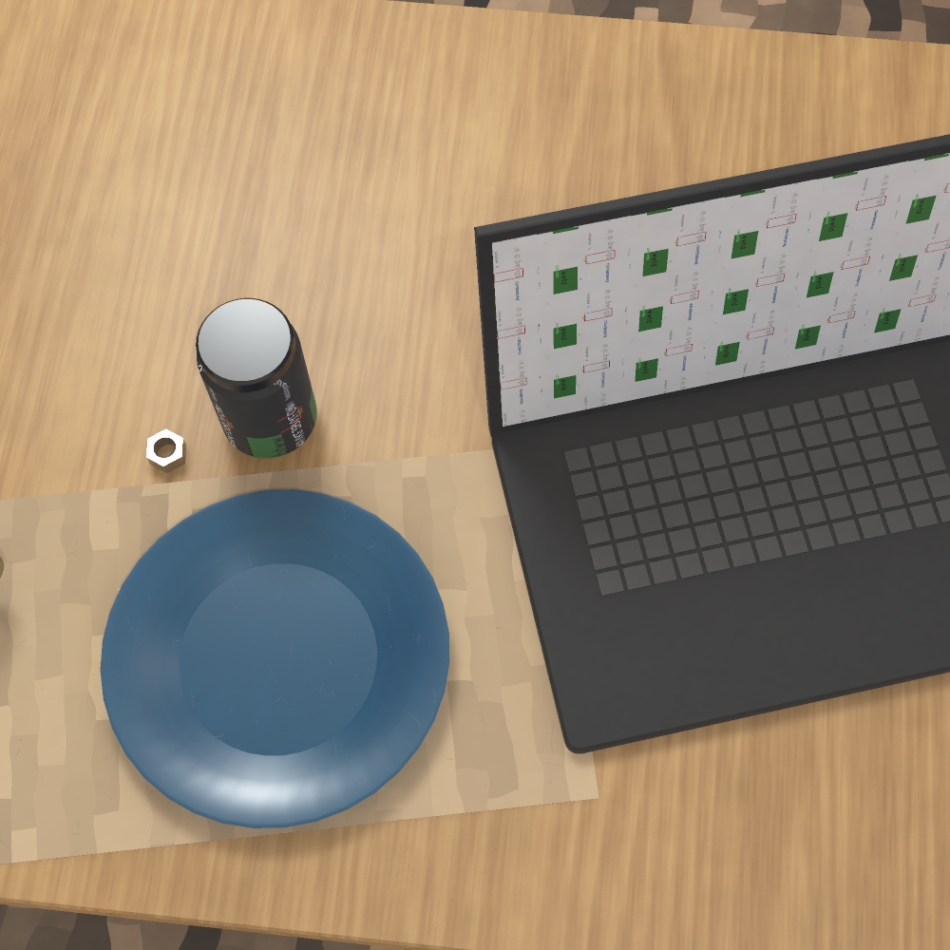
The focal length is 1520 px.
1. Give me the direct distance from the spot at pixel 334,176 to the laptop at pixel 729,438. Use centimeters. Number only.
37.6
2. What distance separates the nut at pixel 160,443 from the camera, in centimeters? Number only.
111.0
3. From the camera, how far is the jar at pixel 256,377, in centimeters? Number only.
99.8
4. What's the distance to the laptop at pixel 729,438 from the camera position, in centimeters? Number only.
109.8
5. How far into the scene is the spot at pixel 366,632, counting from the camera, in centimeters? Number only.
105.6
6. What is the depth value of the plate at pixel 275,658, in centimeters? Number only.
104.9
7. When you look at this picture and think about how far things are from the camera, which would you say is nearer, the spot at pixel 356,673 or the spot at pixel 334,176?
spot at pixel 356,673
